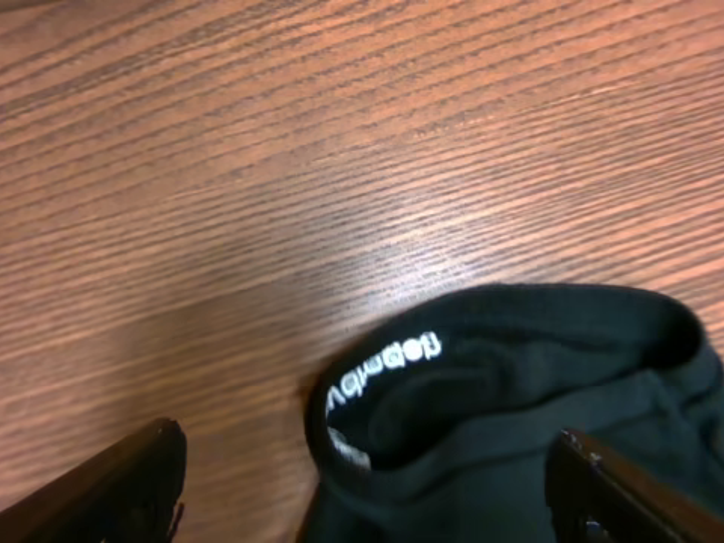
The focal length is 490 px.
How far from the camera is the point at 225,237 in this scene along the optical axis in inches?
6.71

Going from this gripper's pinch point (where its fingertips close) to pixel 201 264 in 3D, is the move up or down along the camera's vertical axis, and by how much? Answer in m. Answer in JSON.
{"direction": "up", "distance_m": 0.036}

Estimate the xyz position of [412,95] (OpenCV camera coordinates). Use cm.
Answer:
(1.9, -6.5, 18.2)

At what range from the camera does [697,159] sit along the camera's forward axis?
0.184 meters

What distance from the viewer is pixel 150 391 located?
0.161 meters

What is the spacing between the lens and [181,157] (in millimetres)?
174

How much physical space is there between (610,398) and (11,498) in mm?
197

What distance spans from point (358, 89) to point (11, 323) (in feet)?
0.471

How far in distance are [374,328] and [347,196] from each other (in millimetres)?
47

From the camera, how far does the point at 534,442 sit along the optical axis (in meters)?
0.162

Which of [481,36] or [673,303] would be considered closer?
[673,303]

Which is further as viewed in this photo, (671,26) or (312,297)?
(671,26)

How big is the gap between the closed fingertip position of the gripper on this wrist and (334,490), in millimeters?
73

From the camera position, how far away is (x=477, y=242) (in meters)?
0.175

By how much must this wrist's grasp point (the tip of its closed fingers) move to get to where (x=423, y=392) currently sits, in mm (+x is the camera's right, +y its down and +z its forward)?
(20, 7, 69)

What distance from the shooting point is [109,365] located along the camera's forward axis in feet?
0.531

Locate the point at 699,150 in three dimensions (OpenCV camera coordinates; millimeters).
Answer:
(129, -47, 185)

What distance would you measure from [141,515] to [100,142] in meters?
0.138

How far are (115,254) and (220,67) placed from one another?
0.077 metres

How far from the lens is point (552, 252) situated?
17.5cm

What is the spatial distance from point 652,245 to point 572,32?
0.088 metres

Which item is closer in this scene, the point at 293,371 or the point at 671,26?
the point at 293,371

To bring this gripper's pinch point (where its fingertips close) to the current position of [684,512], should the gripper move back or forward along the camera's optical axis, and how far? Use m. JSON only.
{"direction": "back", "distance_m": 0.034}

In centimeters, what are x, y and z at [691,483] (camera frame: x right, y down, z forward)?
(11.2, 7.2, 16.3)

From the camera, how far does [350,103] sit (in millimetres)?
180
